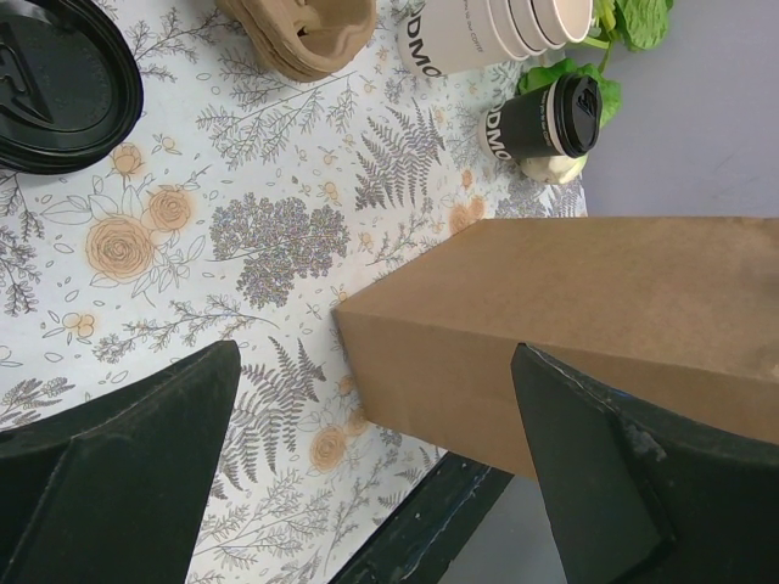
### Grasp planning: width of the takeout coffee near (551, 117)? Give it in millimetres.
74 millimetres

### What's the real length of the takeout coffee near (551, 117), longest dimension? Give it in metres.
0.130 metres

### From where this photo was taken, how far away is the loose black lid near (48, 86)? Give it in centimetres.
23.5 centimetres

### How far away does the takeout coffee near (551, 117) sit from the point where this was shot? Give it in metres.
0.498 metres

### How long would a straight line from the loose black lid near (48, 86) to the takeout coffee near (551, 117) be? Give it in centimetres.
44.2 centimetres

